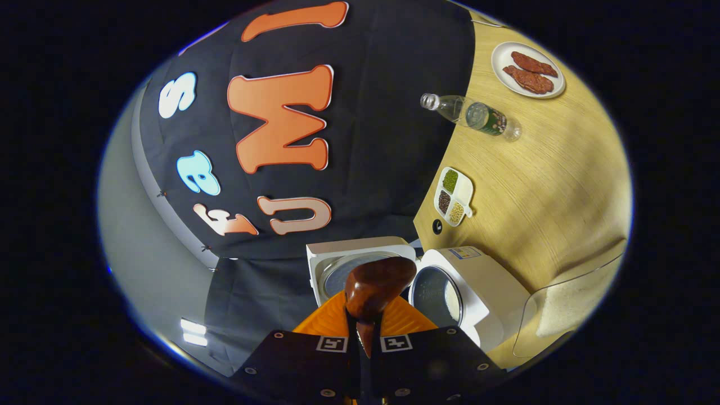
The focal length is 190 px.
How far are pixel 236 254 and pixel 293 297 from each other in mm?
478

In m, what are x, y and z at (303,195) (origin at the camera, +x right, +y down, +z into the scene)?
(-0.214, -0.045, 0.643)

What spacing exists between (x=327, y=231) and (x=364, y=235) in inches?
7.25

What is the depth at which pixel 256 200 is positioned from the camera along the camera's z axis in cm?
62.5

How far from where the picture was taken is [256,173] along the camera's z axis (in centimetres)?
53.4

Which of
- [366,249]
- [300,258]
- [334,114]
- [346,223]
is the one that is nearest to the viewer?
[366,249]

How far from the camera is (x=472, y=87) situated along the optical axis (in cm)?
31.4

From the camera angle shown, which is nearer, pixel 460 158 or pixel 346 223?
pixel 460 158

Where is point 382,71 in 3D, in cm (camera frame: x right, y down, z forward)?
(5.4, -38.8, 32.9)

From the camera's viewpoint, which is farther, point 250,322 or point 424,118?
point 250,322

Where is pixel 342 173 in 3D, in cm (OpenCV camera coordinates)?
(-6.2, -12.3, 58.8)

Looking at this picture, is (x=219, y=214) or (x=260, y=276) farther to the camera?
(x=260, y=276)

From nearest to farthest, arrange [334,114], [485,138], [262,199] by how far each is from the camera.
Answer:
[485,138] < [334,114] < [262,199]

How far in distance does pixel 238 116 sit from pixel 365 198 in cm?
56.4

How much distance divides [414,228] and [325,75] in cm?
79.5

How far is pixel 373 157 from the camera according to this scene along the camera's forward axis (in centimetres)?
55.0

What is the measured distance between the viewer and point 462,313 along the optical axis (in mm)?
214

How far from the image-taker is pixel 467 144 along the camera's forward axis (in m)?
0.418

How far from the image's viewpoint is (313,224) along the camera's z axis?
78.6 cm

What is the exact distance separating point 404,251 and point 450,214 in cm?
28.1

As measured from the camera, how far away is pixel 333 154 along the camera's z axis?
526 millimetres

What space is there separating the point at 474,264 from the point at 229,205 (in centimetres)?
85.9

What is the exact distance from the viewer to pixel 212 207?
0.611 m
